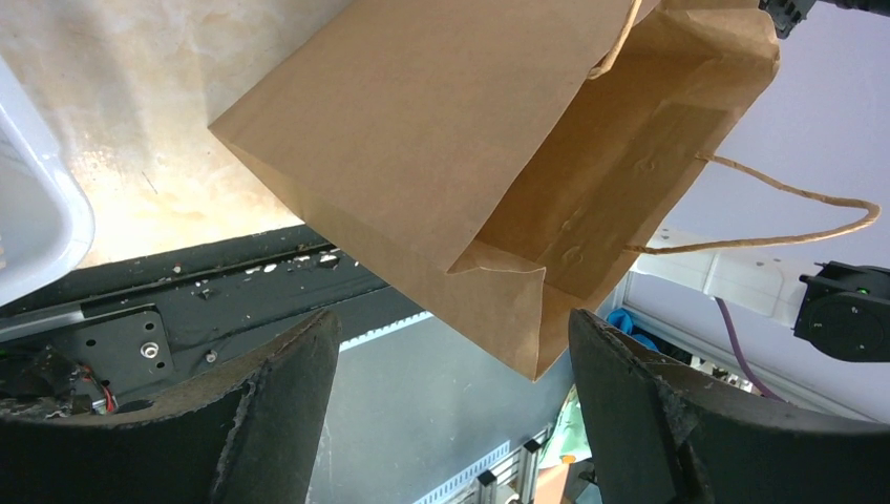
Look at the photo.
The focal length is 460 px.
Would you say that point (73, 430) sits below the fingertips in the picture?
Yes.

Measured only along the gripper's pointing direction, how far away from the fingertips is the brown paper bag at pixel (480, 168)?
5.8 cm.

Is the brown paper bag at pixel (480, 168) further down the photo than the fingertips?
No.

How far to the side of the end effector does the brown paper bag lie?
Right by 1.1 cm.

